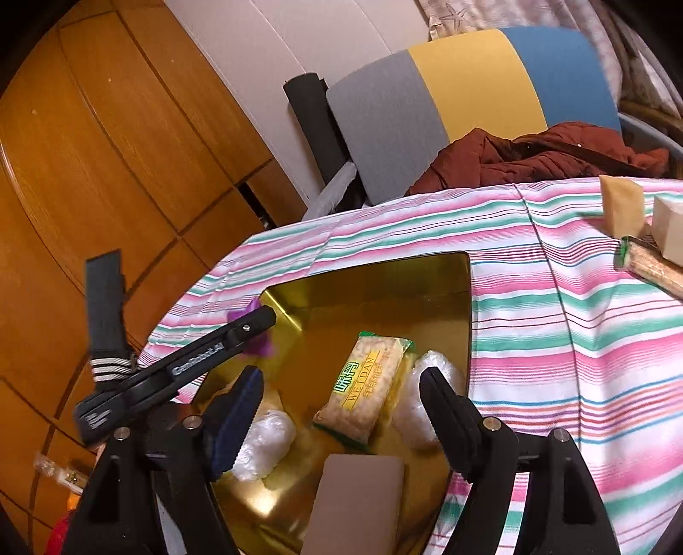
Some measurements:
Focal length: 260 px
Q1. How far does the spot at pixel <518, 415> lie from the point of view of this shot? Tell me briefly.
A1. I'd estimate 13.7 centimeters.

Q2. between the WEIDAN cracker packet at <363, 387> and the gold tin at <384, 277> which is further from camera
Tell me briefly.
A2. I'd go with the gold tin.

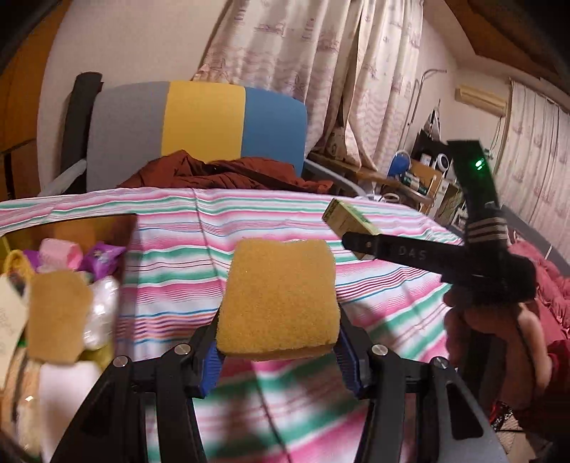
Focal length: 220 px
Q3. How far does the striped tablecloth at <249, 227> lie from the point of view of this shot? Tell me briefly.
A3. I'd estimate 35.1 centimeters.

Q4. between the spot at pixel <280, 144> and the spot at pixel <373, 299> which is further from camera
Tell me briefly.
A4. I'd go with the spot at pixel <280, 144>.

